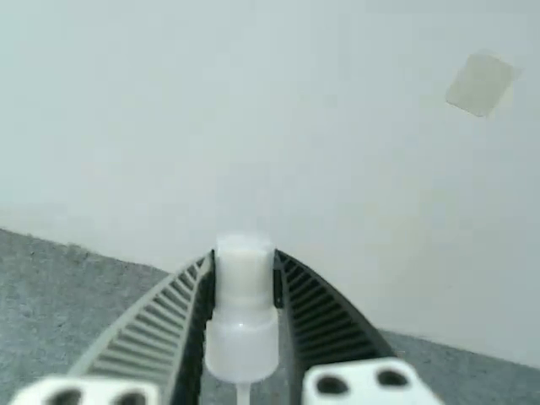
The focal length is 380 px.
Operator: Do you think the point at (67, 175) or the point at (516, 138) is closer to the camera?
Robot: the point at (516, 138)
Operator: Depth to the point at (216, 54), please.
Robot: 47.4 centimeters
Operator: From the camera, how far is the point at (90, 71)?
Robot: 49.8 centimeters
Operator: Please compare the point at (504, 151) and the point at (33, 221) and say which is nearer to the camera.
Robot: the point at (504, 151)
